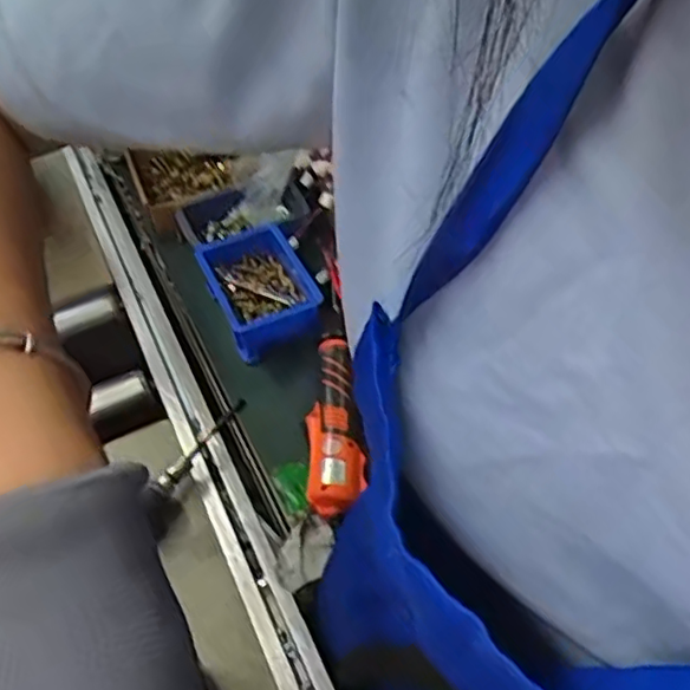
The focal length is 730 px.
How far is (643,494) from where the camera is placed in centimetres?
21.1

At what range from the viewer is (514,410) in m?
0.23

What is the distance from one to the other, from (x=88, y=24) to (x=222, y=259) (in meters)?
0.59

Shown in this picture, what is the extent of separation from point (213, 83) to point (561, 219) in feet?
0.41

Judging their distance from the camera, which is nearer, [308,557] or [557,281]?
[557,281]

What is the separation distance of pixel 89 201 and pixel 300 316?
11.34 inches

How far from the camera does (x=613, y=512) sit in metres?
0.22

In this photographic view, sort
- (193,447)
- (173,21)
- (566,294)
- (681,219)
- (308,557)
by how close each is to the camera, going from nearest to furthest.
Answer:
1. (681,219)
2. (566,294)
3. (173,21)
4. (308,557)
5. (193,447)

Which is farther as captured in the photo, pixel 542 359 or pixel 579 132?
pixel 542 359

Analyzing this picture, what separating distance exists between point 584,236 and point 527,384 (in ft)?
0.18

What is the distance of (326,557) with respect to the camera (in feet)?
1.96

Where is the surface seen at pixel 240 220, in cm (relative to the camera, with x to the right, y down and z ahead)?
(-12.7, -15.1, 88.2)

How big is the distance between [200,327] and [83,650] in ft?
2.16

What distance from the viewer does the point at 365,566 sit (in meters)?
0.44

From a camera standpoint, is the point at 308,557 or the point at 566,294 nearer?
the point at 566,294

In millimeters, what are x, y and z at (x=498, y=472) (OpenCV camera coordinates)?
(52, 43, 246)

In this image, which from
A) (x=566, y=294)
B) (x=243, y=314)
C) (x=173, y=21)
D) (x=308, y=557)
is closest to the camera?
(x=566, y=294)

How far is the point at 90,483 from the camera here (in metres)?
0.20

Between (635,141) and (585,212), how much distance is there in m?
0.02

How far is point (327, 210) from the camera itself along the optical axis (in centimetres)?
82.4

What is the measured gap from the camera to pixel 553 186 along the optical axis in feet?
0.62

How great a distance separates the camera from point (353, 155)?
9.55 inches

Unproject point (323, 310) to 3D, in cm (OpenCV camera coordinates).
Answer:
(-2.2, -3.6, 74.2)
